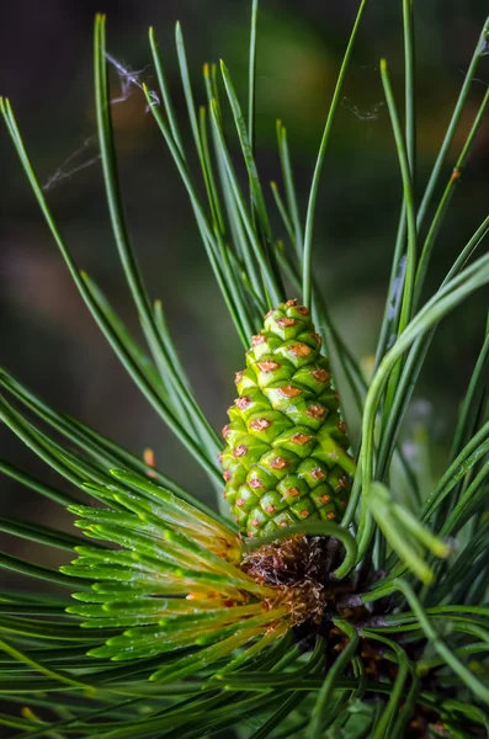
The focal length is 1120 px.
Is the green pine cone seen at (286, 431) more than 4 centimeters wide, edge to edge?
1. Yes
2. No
2

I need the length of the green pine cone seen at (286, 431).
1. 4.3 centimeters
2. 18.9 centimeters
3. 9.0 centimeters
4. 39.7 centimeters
1

